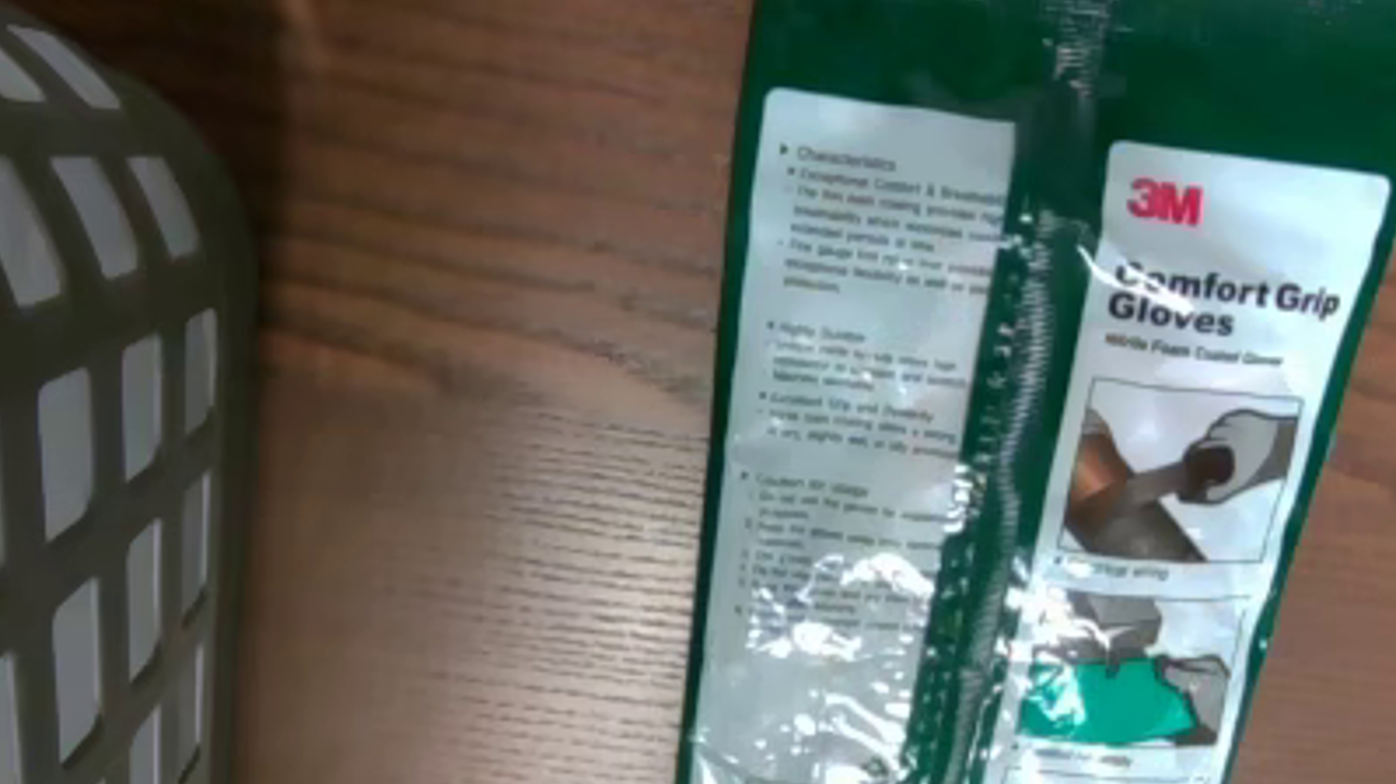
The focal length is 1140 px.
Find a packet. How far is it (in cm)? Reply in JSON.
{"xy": [1093, 89], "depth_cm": 22.5}
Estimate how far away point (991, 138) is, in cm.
22.7
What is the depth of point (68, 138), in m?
0.162
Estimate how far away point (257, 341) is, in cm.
24.9
